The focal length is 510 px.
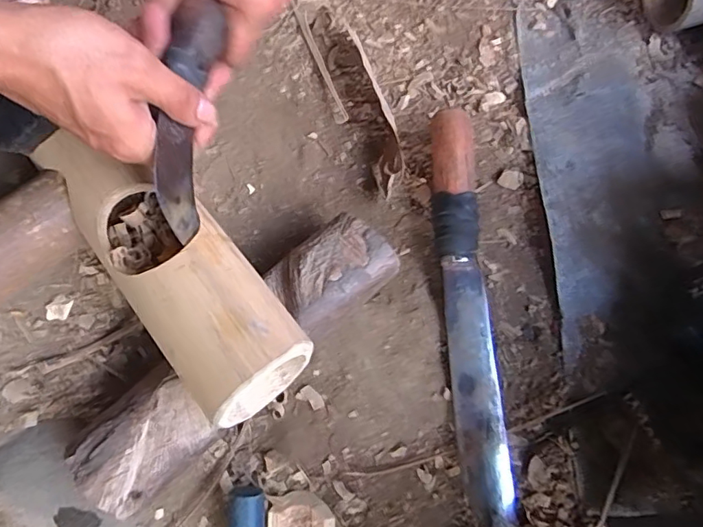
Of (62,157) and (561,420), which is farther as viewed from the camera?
(561,420)

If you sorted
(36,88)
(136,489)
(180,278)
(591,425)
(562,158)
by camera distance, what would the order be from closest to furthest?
1. (36,88)
2. (180,278)
3. (136,489)
4. (591,425)
5. (562,158)

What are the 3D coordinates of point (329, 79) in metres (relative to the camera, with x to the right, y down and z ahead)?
(-0.022, -0.179, 0.500)

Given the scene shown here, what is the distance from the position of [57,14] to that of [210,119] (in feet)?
0.31

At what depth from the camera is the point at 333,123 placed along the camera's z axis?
0.49m

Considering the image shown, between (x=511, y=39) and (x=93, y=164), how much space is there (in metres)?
0.41

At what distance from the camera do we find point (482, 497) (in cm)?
38.5

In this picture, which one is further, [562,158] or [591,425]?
[562,158]

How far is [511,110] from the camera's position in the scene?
0.49 metres

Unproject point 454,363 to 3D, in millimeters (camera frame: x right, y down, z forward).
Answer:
(82, 80, 411)

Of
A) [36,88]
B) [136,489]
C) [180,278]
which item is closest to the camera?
[36,88]

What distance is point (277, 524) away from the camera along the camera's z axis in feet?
1.25

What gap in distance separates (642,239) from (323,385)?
0.998 feet

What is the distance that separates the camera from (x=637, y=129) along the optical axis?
47.8 cm

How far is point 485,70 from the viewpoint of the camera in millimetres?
508

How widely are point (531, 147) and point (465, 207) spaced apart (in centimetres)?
10.2

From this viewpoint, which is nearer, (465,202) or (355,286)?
(355,286)

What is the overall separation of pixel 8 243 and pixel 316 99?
11.53 inches

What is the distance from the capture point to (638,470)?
1.298ft

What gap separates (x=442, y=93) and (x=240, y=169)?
0.684 ft

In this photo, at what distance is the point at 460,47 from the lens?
51.8 cm

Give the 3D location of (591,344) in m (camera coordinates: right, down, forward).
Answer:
(0.196, 0.067, 0.424)

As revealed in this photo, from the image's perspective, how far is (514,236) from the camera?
457mm
